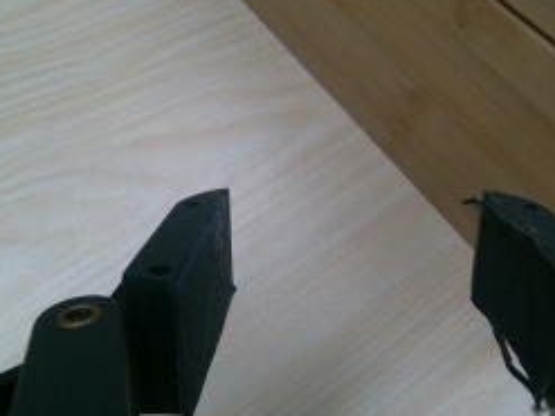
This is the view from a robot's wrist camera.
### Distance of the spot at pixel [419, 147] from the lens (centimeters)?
It's about 16.5 centimeters away.

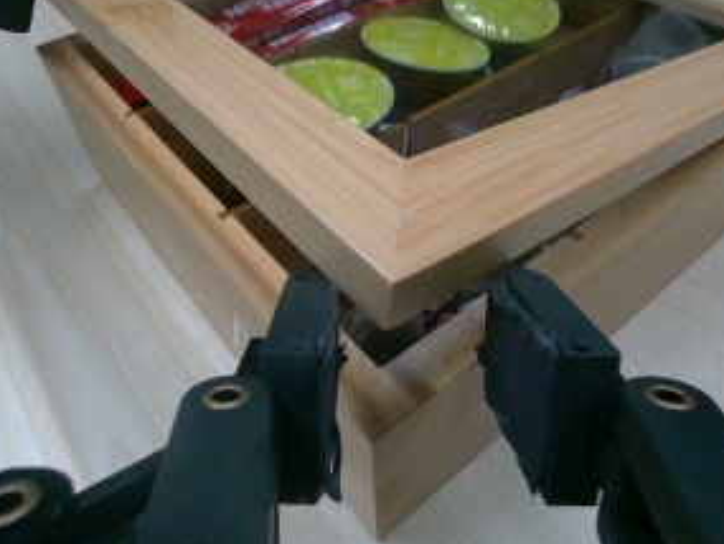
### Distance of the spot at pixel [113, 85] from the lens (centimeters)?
It's about 21.6 centimeters away.

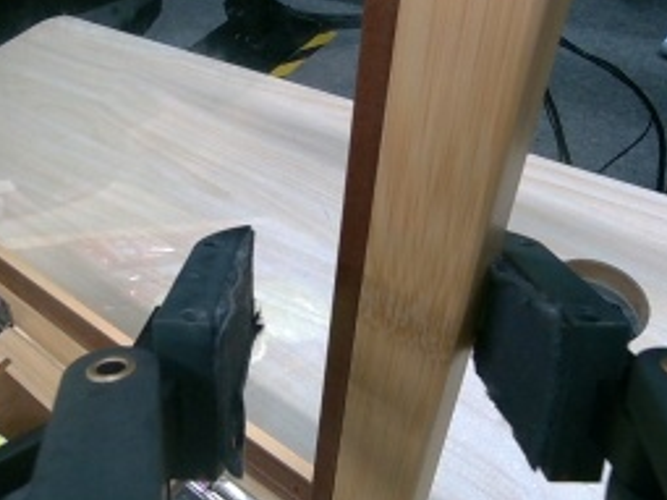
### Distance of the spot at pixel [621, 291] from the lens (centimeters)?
It's about 27.8 centimeters away.

